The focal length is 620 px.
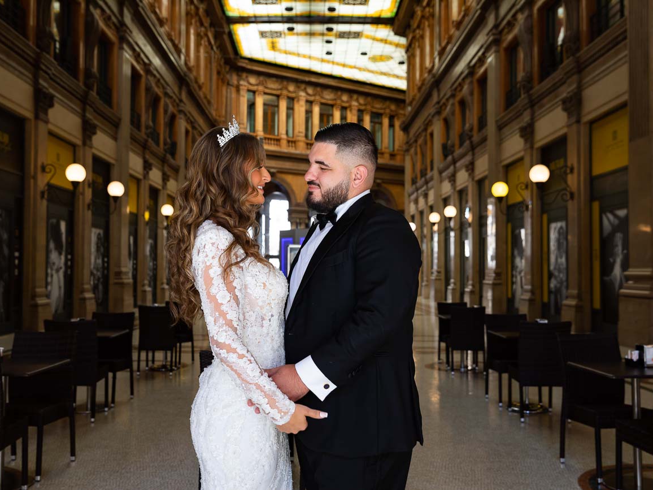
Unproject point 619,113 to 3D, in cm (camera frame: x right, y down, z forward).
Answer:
(419, -187, 893)

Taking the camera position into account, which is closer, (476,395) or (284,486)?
(284,486)

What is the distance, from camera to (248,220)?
2028mm

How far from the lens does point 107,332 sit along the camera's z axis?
20.1ft

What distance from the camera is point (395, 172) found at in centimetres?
3157

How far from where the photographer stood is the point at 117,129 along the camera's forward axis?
13.6m

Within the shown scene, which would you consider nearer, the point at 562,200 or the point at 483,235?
the point at 562,200

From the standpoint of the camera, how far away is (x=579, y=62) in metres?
9.91

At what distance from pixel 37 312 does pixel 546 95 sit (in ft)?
30.8

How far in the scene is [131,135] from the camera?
14703mm

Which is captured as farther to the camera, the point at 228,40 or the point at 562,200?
the point at 228,40

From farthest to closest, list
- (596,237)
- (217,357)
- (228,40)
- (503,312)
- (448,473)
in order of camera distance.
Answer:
(228,40), (503,312), (596,237), (448,473), (217,357)

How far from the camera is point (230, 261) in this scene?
191 cm

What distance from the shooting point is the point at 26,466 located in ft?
12.0

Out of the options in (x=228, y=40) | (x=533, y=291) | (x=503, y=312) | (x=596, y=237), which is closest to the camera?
(x=596, y=237)

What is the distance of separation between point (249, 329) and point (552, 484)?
8.98ft

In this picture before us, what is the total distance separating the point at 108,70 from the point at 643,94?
1059cm

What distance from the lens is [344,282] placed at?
1.86 metres

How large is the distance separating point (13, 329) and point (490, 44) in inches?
454

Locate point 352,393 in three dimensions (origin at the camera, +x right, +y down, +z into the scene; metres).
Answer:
(0.08, 0.44, 1.85)

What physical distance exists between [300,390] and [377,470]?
1.12 feet

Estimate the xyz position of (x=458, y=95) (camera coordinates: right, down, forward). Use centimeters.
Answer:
(384, -432, 1804)

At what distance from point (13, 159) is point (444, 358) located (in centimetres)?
692
